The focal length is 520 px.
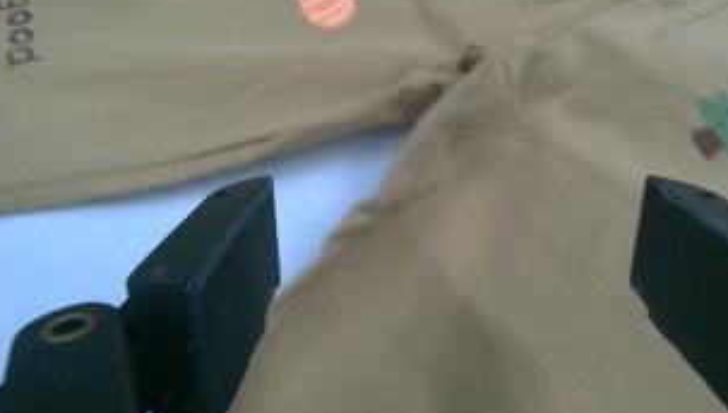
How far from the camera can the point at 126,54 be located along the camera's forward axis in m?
0.207

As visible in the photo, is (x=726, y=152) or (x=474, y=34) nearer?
(x=726, y=152)

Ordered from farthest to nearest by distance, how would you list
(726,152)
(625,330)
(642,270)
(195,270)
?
(726,152) → (625,330) → (642,270) → (195,270)

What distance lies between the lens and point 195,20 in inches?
8.47

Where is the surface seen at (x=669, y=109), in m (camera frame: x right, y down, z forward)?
(0.111, -0.035, 0.179)

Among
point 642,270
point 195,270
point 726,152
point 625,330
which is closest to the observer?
point 195,270

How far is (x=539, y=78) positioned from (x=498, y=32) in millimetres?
42

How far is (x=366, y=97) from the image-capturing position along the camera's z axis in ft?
0.625

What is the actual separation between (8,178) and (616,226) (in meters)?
0.198

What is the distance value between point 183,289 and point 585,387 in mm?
119

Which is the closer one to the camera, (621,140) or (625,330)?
(625,330)

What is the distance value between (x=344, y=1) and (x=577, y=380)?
171 mm

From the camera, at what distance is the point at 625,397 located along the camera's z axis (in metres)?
0.142

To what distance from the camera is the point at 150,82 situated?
0.200 m

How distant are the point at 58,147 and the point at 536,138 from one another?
0.165 m

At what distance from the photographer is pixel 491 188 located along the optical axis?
0.557 feet

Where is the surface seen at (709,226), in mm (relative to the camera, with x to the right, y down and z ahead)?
(53, 3, 76)

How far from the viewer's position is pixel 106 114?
0.633 feet

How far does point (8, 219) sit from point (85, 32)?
82mm

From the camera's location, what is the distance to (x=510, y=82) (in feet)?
0.571

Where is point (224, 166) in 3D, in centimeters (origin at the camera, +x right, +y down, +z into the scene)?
(-4.7, -1.4, 18.1)

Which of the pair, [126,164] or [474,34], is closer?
[126,164]

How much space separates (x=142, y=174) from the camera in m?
0.181
